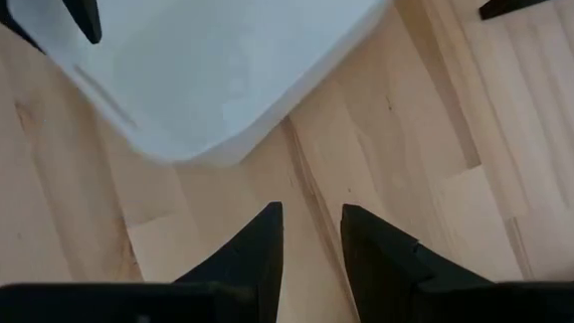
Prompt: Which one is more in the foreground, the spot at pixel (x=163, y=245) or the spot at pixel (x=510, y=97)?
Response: spot at pixel (x=163, y=245)

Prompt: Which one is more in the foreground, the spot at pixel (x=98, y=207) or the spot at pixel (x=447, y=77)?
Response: spot at pixel (x=98, y=207)

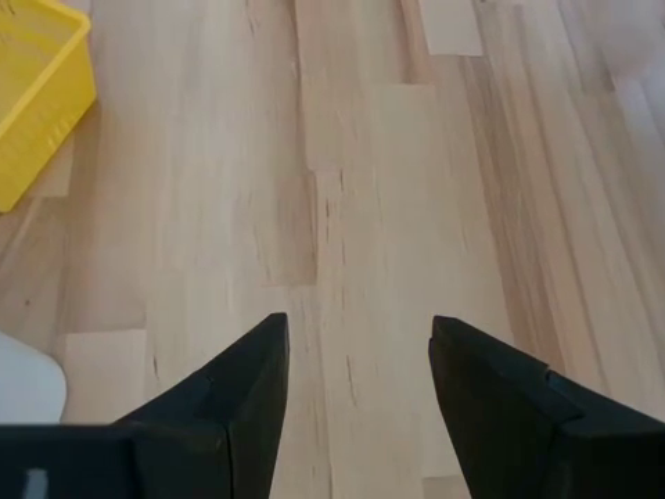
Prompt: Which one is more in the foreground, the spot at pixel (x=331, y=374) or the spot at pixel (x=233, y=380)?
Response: spot at pixel (x=233, y=380)

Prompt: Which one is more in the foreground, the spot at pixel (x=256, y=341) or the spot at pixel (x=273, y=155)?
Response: spot at pixel (x=256, y=341)

